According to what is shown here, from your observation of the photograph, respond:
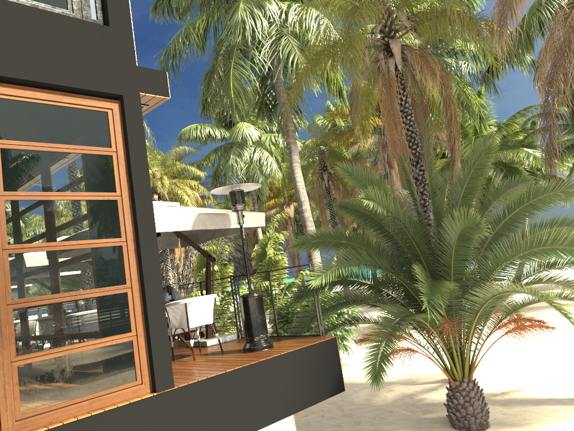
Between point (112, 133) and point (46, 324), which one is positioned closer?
point (46, 324)

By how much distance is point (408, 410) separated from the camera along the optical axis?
8.80 meters

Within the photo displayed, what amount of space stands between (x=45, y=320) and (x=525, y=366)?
31.9 feet

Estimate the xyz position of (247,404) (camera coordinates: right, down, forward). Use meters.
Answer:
(-0.43, 2.14, 5.36)

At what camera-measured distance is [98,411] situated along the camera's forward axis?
13.9 ft

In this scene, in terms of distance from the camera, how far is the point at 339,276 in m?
8.72

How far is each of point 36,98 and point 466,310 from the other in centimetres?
619

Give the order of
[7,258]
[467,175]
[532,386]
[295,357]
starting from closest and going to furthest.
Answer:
[7,258] < [295,357] < [467,175] < [532,386]

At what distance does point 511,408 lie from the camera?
8.23m

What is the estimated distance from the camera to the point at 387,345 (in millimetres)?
6176

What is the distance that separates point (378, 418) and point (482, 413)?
173cm

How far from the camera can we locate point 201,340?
7.63 m

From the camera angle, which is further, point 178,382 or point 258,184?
point 258,184

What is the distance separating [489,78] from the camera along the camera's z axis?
2147 centimetres

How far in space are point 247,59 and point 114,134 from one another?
43.7ft

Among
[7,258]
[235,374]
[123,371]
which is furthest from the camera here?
[235,374]

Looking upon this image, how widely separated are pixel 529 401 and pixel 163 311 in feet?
22.2

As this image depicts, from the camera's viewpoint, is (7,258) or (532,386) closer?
(7,258)

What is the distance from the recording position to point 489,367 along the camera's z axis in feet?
34.8

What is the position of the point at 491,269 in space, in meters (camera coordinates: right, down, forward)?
(3.00, 0.93, 7.29)

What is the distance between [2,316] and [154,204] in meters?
3.51

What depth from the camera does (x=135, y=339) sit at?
185 inches

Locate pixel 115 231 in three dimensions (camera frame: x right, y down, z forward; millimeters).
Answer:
(-1650, 245, 4788)
